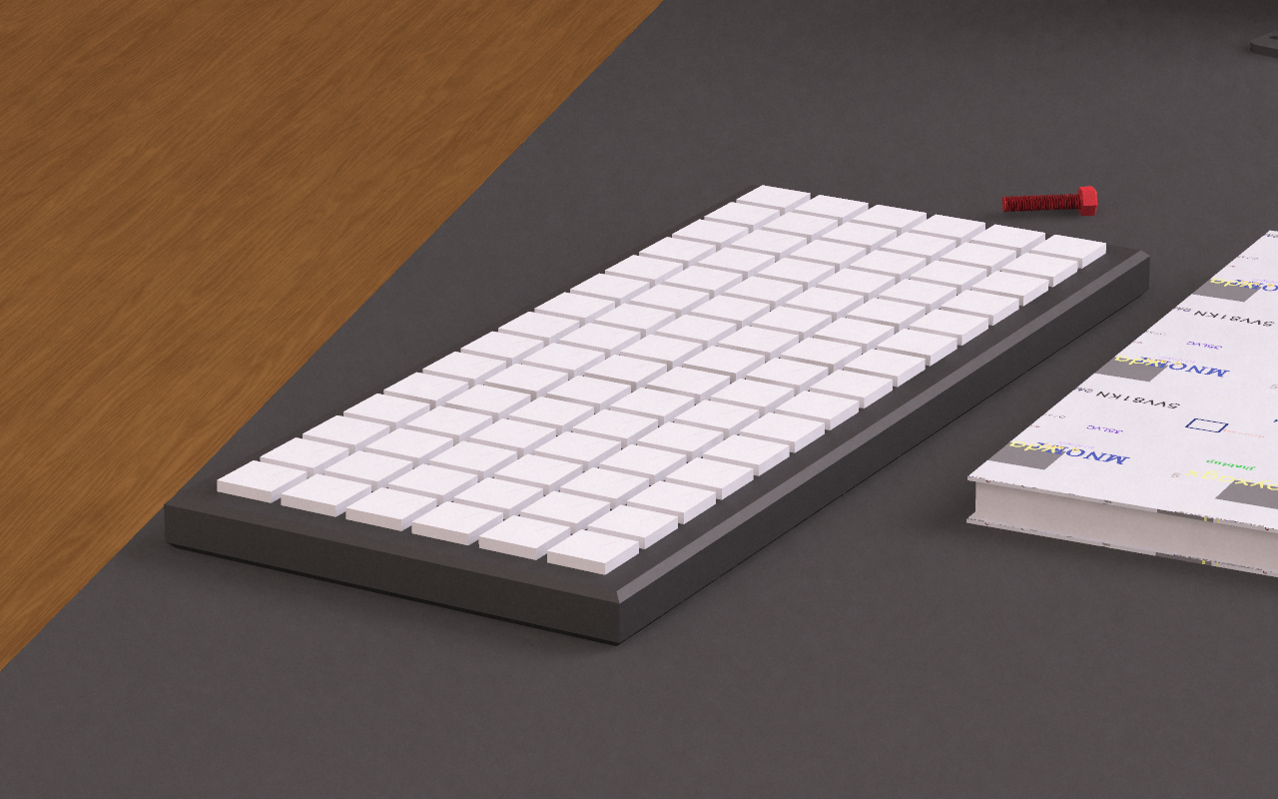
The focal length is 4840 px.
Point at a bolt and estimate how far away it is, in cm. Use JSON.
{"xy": [1054, 202], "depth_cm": 145.0}
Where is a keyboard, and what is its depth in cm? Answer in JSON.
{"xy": [660, 411], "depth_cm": 124.1}
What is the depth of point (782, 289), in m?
1.33
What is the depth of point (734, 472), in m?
1.20
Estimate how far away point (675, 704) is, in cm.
110.7
